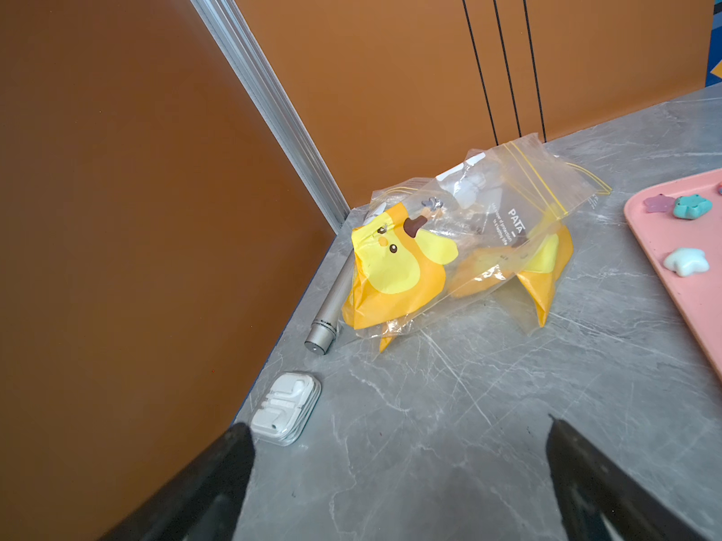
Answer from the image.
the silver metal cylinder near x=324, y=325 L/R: left
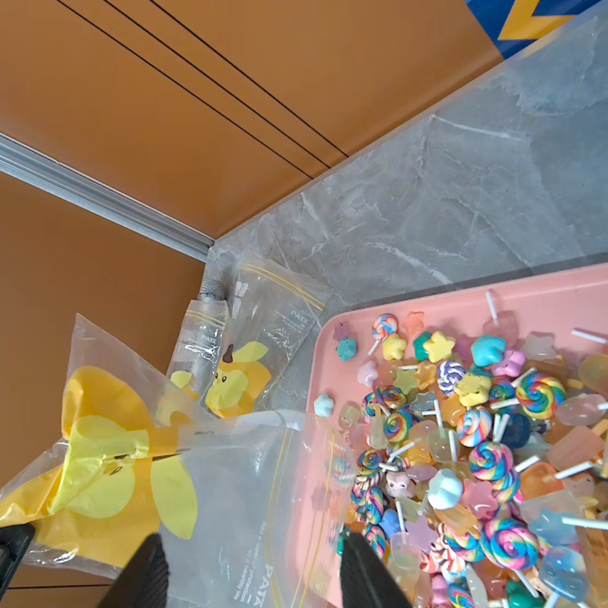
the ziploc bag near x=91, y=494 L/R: left
